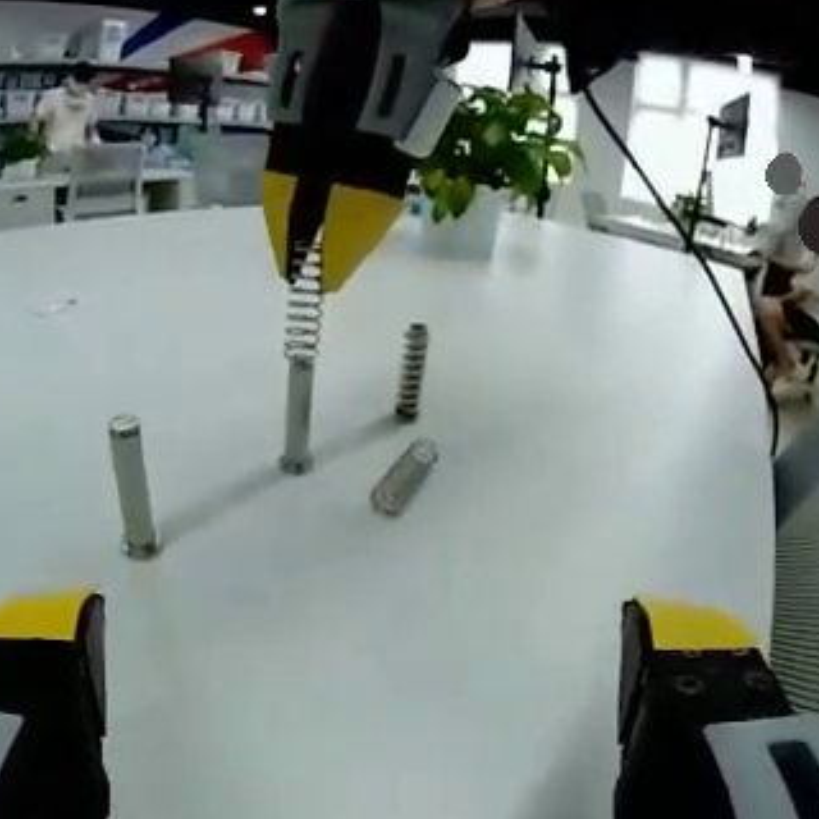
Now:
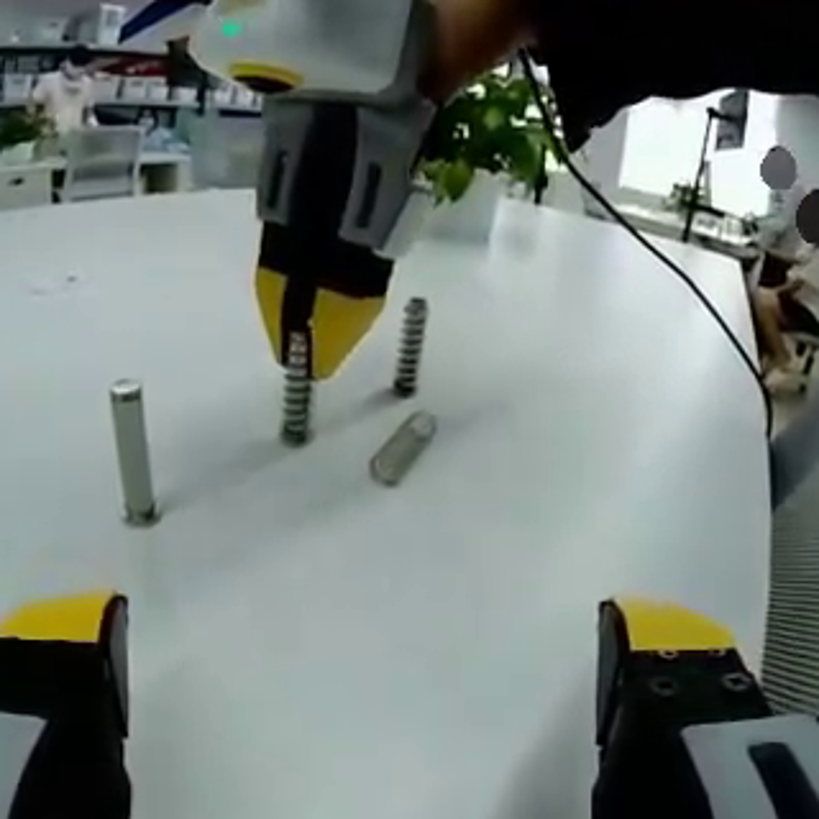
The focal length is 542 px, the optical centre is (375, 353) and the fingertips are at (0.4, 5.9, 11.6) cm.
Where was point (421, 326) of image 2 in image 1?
[422, 351]
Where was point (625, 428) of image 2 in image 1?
[630, 445]
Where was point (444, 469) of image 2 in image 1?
[448, 497]
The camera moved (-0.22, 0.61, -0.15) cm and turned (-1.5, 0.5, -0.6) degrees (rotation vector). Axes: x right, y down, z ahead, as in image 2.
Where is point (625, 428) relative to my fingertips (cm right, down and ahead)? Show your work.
Match in image 1: (630, 445)
Lens distortion: too large to triangulate
Depth by eye ≈ 31.5 cm
Right of the camera ≈ 15.9 cm
Down from the camera ≈ 4.8 cm
Offset = (right, down, depth) - fingertips = (15.9, 4.8, 31.5) - (0.4, 5.9, 11.6) = (15.5, -1.1, 19.9) cm
Between the fingers? no
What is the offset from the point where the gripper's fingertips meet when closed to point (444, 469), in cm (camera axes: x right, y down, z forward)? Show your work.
Match in image 1: (448, 497)
Lens distortion: too large to triangulate
Depth by eye ≈ 25.7 cm
Right of the camera ≈ 3.4 cm
Down from the camera ≈ 5.6 cm
Offset = (right, down, depth) - fingertips = (3.4, 5.6, 25.7) - (0.4, 5.9, 11.6) = (3.0, -0.3, 14.1) cm
Between the fingers? no
